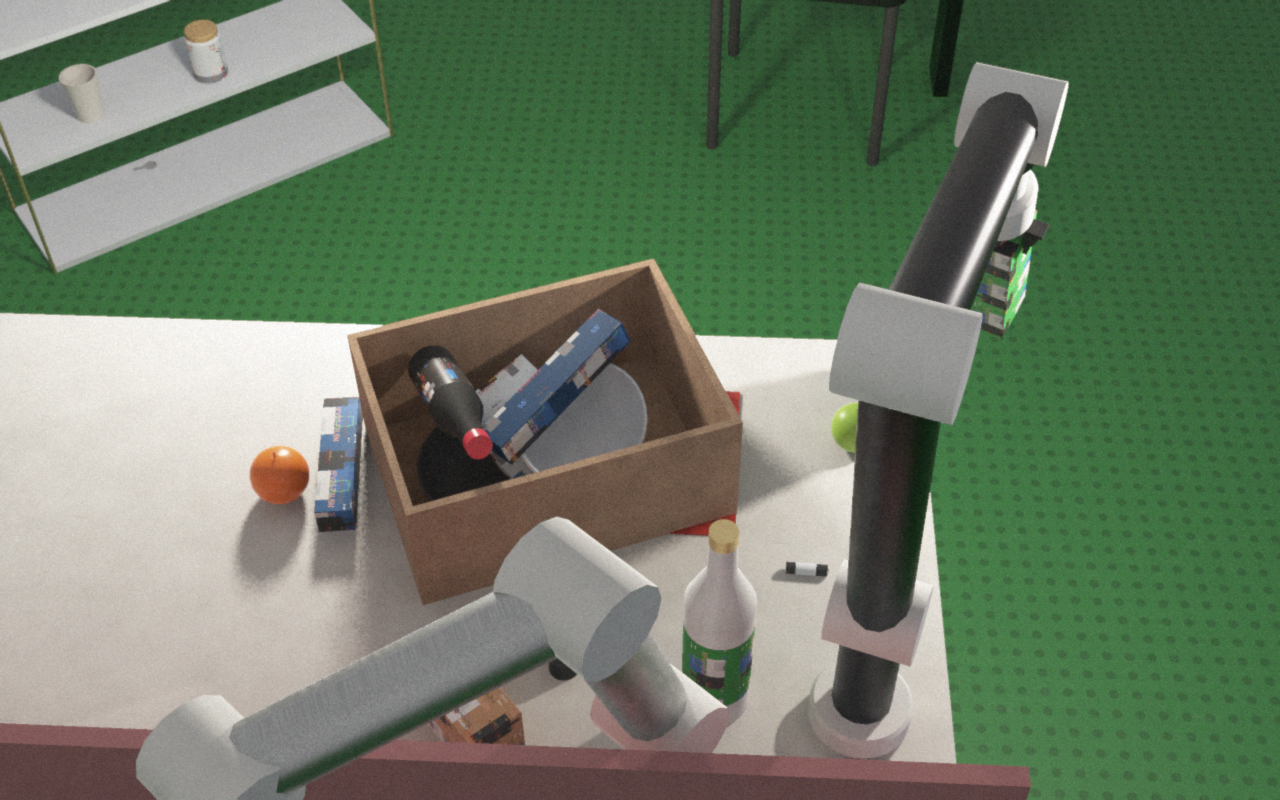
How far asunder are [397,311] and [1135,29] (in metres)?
2.072

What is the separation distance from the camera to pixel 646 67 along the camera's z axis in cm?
394.9

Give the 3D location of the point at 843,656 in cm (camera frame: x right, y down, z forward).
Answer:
(21.3, 26.8, 164.1)

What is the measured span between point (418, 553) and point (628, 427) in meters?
0.300

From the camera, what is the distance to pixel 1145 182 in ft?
11.920

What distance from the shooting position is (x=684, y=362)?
1.958 m

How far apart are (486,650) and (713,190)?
8.231 ft

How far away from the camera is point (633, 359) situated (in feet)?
6.947

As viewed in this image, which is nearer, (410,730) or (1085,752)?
(410,730)

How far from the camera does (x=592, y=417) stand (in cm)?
191.8

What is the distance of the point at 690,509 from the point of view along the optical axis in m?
1.903

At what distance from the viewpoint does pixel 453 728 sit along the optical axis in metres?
1.658

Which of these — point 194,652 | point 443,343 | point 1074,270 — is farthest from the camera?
point 1074,270

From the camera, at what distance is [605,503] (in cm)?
183.7

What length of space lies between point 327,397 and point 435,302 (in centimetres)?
130.9

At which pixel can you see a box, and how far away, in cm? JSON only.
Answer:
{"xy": [339, 465], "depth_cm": 195.0}

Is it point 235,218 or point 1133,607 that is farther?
point 235,218

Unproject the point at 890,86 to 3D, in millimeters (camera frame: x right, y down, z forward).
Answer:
(620, -776, 3890)
